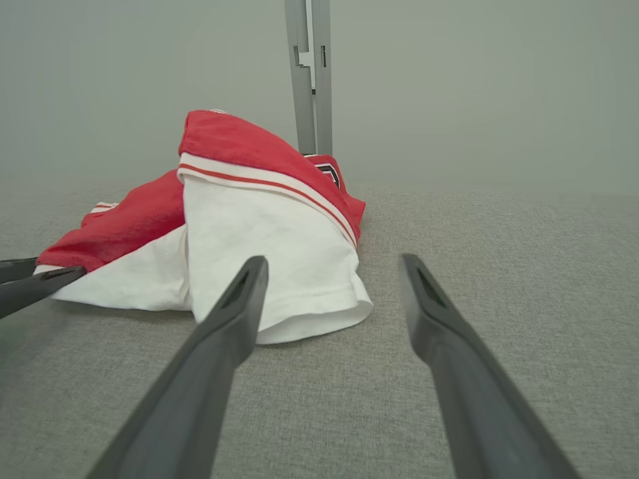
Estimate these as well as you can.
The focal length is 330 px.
The distance between the lens and point (329, 202) is 25.1 centimetres.
The depth of point (289, 34) is 60.3 centimetres.
A straight line from point (616, 359) to point (381, 362) would be 14.3 centimetres long.
In camera coordinates, point (44, 312) has a depth of 24.2 centimetres.
